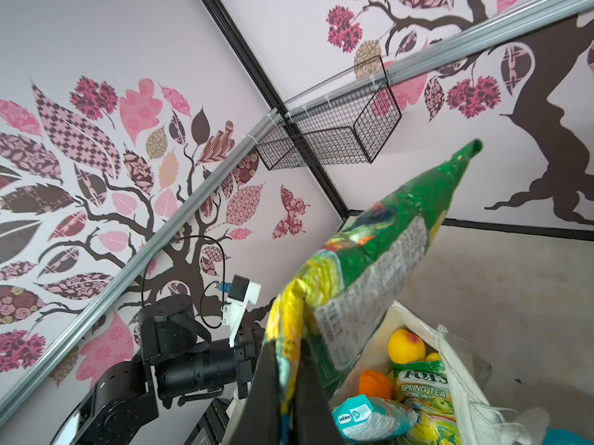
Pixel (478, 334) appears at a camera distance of 50.7 cm.
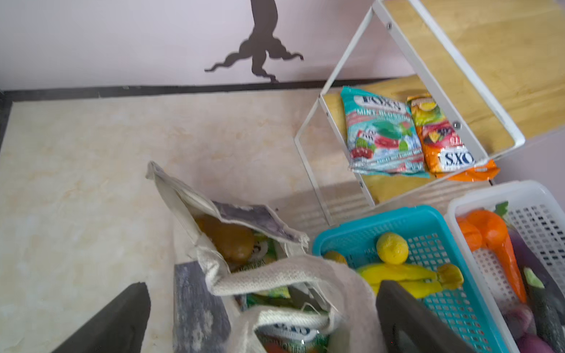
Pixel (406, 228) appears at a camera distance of 52.5 cm.
